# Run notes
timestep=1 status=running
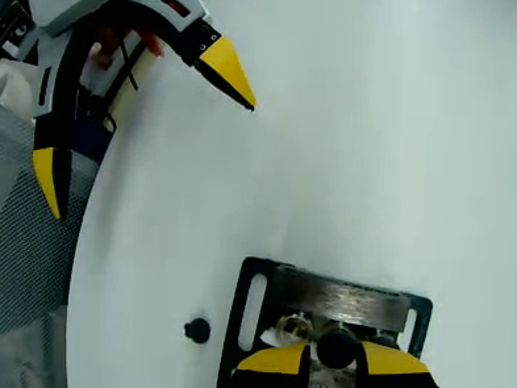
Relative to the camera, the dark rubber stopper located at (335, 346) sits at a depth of 0.105 metres.
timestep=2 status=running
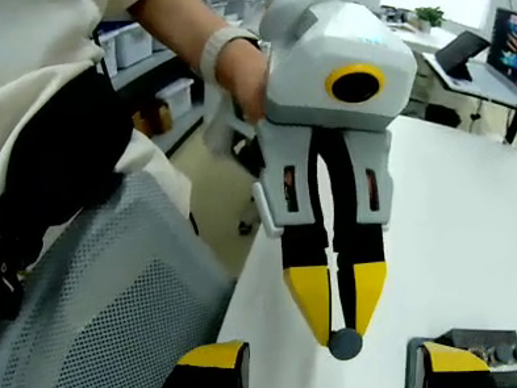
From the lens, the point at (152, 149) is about 0.260 metres away.
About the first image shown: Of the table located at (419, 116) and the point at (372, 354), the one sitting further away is the table located at (419, 116).
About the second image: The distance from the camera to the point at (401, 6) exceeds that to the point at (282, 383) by 2.747 metres.
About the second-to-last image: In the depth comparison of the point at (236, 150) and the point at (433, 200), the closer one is the point at (433, 200).
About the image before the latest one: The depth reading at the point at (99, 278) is 0.223 metres.
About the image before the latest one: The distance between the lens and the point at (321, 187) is 0.201 metres.
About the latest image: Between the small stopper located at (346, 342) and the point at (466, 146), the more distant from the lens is the point at (466, 146).
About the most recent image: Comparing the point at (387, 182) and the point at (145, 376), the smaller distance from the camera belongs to the point at (387, 182).
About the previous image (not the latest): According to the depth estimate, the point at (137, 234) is 0.224 metres from the camera.
